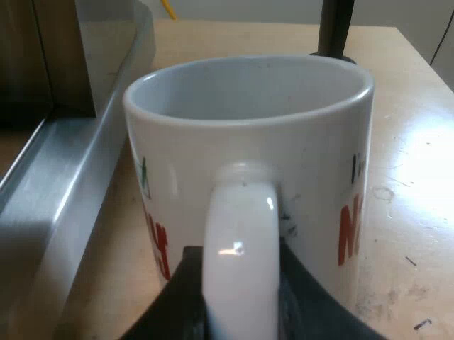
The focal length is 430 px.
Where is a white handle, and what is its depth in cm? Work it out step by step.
Pixel: (240, 241)
Opposite edges: (202, 260), (279, 260)
Apparent span = 279 - 202 = 77 px
Real span: about 1.6 cm
Depth = focal length * real span / apparent span = 430 * 1.6 / 77 = 8.9 cm
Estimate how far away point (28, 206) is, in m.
0.16
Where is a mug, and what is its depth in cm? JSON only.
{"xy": [249, 134], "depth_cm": 11.7}
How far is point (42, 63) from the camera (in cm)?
20.3
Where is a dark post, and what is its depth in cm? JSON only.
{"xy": [333, 28], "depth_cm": 37.2}
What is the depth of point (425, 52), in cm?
94.5
